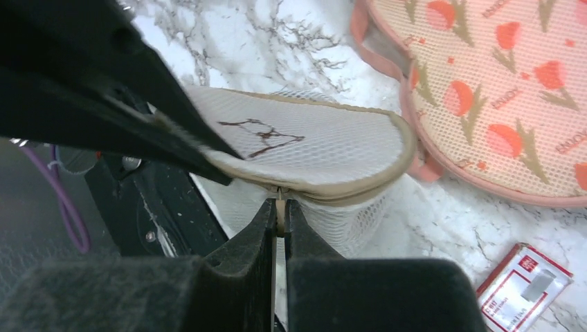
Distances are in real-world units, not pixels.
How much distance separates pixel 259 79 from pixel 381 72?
0.449 feet

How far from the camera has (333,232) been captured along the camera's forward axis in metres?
0.163

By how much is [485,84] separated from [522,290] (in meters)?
0.163

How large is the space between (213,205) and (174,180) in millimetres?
63

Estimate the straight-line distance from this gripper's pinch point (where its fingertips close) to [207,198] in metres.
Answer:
0.210

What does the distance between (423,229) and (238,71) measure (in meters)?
0.266

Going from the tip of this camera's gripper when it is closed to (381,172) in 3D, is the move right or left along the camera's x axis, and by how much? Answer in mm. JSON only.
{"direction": "right", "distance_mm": 49}

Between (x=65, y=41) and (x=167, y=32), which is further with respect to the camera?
(x=167, y=32)

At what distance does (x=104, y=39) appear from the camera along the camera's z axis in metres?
0.092

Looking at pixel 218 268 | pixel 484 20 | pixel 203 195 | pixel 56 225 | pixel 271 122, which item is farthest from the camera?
pixel 56 225

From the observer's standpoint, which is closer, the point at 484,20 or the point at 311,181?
the point at 311,181

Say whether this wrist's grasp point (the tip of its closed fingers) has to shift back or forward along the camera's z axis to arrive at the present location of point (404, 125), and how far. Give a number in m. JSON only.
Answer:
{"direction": "forward", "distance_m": 0.038}

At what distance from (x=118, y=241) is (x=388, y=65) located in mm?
366

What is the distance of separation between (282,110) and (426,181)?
0.501 ft

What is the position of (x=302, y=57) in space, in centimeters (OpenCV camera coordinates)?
(0.8, -12.5, 33.6)

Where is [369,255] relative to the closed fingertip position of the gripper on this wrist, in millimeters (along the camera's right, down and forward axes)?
(76, 63, 130)

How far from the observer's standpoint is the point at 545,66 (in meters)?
0.224

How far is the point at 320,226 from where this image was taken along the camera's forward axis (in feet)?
0.522

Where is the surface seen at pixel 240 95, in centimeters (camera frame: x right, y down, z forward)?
(-3.7, -4.9, 20.2)

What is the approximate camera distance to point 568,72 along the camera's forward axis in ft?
0.716

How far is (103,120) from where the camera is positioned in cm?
10.3

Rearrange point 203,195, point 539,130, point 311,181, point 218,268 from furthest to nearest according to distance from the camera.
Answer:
point 203,195, point 539,130, point 311,181, point 218,268

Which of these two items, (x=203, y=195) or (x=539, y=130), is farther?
(x=203, y=195)

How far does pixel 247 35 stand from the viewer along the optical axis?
0.363 m

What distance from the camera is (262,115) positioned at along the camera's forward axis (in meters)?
0.186

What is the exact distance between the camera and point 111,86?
0.336ft

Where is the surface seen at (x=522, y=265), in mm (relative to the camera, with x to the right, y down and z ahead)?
(178, 77, 232)
